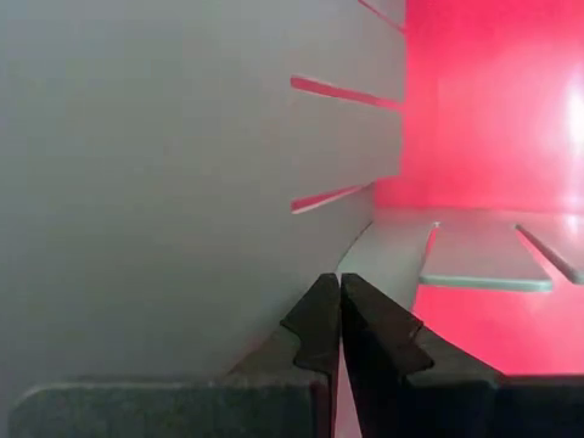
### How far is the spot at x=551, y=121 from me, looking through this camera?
22.9 centimeters.

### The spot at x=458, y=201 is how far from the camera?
24.7 centimeters.

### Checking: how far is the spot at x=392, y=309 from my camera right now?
8.0 centimeters.

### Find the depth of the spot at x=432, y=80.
24.0 centimeters.

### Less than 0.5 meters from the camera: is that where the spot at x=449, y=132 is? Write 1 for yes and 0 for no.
1

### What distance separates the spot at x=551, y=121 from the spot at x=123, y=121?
25.0 centimeters.

